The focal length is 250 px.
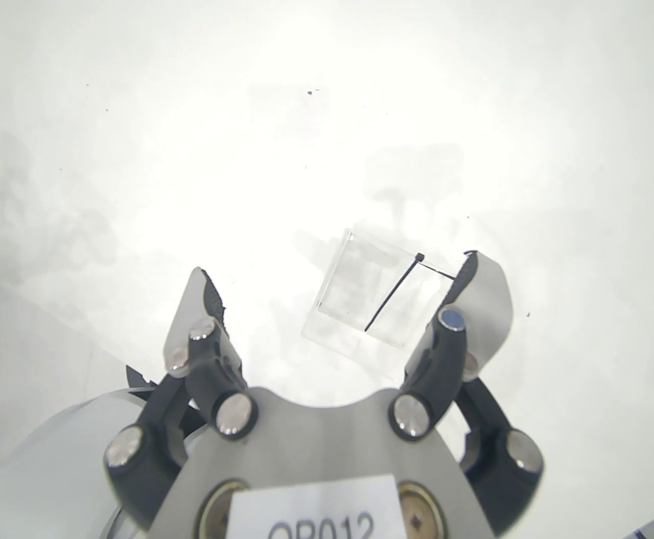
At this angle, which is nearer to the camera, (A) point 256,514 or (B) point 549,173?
(A) point 256,514

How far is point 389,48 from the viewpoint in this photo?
16.2 centimetres

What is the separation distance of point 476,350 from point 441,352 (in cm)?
1.6

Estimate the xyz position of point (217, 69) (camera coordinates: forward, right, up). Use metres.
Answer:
(0.188, -0.094, 0.154)

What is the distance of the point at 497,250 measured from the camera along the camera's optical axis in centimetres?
17.8

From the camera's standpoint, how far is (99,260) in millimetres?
256

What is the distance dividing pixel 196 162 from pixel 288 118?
96mm

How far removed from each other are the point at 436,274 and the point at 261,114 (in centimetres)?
19.6

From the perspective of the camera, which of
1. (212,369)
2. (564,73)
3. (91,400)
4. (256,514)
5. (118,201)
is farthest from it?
(91,400)

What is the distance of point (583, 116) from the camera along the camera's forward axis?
0.149 m

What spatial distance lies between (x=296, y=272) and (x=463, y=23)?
8.39 inches

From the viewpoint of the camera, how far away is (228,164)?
0.204 metres

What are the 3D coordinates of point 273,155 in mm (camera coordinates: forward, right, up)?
(195, -48, 86)

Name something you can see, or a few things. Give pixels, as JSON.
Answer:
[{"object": "zip tie", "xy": [394, 293]}, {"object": "clear plate", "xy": [347, 306]}]

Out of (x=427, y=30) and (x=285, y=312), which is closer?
(x=427, y=30)

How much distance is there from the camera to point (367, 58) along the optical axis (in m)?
0.166

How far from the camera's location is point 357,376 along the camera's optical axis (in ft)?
0.729

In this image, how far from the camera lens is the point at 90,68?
0.685 ft
